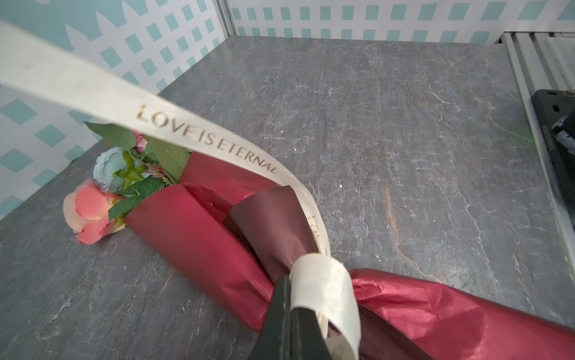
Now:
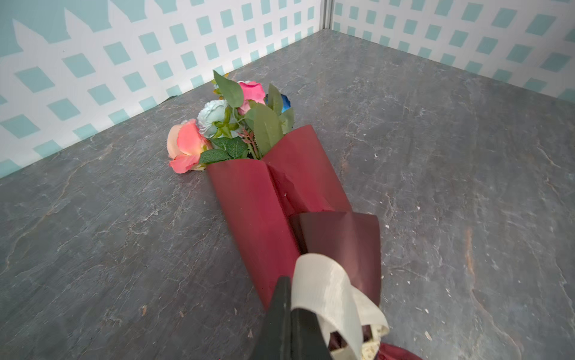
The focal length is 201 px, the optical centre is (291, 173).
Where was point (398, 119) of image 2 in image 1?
[310, 105]
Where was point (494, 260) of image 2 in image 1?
[411, 209]
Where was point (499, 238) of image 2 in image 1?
[412, 187]
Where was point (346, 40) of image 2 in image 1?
[252, 42]
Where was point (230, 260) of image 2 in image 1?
[162, 320]
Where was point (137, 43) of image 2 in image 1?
[3, 118]
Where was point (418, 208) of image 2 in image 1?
[340, 186]
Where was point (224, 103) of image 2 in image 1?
[117, 149]
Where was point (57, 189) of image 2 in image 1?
out of view
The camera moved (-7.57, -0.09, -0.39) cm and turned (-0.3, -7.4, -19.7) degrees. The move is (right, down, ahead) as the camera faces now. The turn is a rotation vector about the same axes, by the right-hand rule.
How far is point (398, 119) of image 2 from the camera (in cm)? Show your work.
Same point in image 1: (310, 105)
Lens distortion: small
With the camera's turn undone = (310, 105) rotated by (0.3, 7.4, 19.7) degrees = (359, 117)
Disparity in x = 359 − 398 = -39 px
Pixels from centre = 359 − 291 = 68 px
Depth = (focal length × move right − pixels from centre × move ahead) / disparity = (201 × (-7.57) − 68 × (-0.39)) / (-39) = (-1521.57 − (-26.52)) / (-39) = -1495.05 / (-39) = 38.3 cm
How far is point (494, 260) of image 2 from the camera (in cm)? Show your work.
Same point in image 1: (411, 209)
Lens distortion: small, but non-square pixels can throw off triangulation
Estimated depth ≈ 22.3 cm
